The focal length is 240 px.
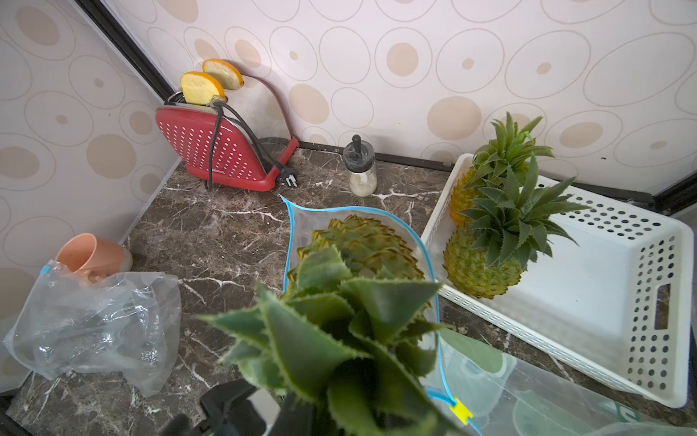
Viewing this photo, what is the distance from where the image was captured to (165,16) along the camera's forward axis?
517 mm

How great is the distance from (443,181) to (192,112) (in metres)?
0.552

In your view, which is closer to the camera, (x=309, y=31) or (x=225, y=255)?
(x=309, y=31)

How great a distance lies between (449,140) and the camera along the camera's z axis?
1.831ft

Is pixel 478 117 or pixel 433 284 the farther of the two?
pixel 478 117

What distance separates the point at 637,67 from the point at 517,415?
19.69 inches

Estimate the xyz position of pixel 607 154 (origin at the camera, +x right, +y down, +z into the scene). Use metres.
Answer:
(0.495, -0.109, 0.463)

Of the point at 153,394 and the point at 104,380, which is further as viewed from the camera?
the point at 104,380

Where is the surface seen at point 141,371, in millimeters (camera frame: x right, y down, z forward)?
(-363, 253, 429)

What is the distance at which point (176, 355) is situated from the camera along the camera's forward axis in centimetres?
44.5

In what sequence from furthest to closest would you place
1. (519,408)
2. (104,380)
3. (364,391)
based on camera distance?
(104,380) > (519,408) > (364,391)

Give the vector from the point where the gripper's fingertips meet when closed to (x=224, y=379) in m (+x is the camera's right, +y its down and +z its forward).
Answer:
(-0.223, 0.226, 0.348)

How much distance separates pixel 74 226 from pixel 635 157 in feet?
3.921

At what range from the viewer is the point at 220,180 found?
0.631m

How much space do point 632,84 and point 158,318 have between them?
32.49 inches

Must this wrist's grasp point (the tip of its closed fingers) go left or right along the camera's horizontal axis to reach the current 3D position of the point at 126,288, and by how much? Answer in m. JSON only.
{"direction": "left", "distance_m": 0.373}

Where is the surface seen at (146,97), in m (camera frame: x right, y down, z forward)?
(-0.553, -0.307, 0.672)

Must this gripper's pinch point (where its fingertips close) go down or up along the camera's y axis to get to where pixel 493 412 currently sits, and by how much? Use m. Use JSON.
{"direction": "down", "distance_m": 0.225}

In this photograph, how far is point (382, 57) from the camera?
455 mm

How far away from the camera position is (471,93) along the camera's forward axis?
45.7 cm

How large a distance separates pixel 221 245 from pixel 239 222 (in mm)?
64

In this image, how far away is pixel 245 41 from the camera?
1.676 feet

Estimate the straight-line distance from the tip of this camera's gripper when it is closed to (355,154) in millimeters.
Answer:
424

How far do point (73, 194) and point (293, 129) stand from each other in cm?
53.2

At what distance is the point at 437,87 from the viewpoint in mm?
467

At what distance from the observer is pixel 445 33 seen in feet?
1.286

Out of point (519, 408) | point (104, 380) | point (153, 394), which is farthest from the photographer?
point (104, 380)
